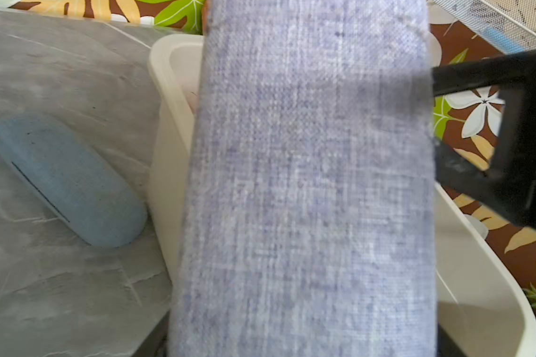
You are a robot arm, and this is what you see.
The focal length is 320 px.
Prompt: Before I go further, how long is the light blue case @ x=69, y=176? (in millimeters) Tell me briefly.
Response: The actual length of the light blue case @ x=69, y=176 is close to 160 mm.

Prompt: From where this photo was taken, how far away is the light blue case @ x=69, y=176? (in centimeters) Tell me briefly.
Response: The distance from the camera to the light blue case @ x=69, y=176 is 28.8 cm.

